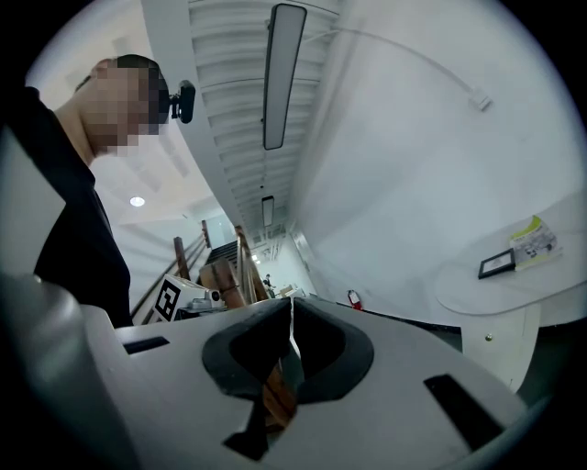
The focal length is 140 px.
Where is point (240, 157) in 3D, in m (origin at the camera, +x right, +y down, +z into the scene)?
(-0.715, -1.005, 1.654)

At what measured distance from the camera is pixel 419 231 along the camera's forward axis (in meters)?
0.81

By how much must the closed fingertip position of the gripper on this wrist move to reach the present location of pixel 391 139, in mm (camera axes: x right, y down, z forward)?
(696, -714, 641)

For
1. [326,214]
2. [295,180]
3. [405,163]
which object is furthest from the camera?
[295,180]

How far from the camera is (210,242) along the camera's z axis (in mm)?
4293

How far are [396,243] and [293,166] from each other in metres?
1.97

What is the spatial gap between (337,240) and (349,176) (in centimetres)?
93.7

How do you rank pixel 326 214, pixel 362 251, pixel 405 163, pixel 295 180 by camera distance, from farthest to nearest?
1. pixel 295 180
2. pixel 326 214
3. pixel 362 251
4. pixel 405 163

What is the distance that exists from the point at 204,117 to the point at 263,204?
162.1cm

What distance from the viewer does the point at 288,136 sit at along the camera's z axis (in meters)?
1.64

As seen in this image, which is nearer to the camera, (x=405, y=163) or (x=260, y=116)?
(x=405, y=163)

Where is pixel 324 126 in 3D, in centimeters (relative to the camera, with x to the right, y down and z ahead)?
(33.6, -118.1, 129.8)

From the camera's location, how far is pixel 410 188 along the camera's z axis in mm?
774

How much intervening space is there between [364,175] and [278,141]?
35.63 inches

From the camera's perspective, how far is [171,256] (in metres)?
2.38

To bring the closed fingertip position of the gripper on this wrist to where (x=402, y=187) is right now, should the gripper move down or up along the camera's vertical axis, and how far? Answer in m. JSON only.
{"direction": "up", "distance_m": 0.379}

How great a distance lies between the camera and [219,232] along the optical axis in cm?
449.3

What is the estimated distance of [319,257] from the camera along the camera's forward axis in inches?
107.31

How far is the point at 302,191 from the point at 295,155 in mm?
642

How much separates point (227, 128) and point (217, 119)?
0.14 meters

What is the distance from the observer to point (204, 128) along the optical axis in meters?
0.93

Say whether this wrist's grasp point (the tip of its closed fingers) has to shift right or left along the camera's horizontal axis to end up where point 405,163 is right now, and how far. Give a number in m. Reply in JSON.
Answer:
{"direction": "right", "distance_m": 0.774}

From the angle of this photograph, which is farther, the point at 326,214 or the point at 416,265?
the point at 326,214

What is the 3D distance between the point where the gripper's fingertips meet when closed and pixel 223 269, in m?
0.64

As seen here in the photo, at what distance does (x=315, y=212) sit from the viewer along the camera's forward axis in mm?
2258

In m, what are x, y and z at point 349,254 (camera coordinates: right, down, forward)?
(0.748, 0.301, 1.760)

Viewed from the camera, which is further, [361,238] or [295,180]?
[295,180]
